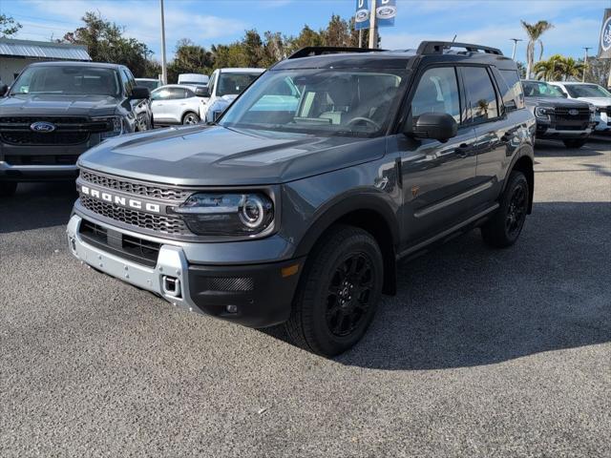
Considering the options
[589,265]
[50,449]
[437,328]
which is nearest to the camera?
[50,449]

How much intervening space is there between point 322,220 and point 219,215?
552mm

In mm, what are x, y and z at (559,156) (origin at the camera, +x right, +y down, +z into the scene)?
(6100, -1728, 12539)

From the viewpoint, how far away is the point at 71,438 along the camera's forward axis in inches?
94.7

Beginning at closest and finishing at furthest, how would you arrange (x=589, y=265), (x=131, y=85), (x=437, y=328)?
1. (x=437, y=328)
2. (x=589, y=265)
3. (x=131, y=85)

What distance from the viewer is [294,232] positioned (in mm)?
2645

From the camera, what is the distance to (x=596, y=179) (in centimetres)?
941

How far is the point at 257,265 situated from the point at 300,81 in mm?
2035

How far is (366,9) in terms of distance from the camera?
15852 mm

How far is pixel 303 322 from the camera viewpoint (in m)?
2.85

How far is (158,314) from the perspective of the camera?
12.1 ft

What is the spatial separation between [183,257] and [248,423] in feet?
2.86

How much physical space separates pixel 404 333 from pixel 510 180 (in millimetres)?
2365

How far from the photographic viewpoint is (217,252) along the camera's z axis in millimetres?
2547

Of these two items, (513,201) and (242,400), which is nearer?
(242,400)

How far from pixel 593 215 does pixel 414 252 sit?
4.39 meters

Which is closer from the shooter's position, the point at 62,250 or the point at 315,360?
the point at 315,360

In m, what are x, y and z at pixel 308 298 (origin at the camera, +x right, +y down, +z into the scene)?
(0.02, 0.37, 2.80)

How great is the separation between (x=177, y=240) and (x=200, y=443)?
0.97 metres

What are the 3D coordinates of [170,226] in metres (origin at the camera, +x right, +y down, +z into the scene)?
(-0.70, -0.01, 2.70)

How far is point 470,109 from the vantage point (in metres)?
4.30

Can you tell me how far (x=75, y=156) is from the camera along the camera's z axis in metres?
6.10

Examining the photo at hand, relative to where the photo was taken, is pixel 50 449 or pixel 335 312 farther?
pixel 335 312
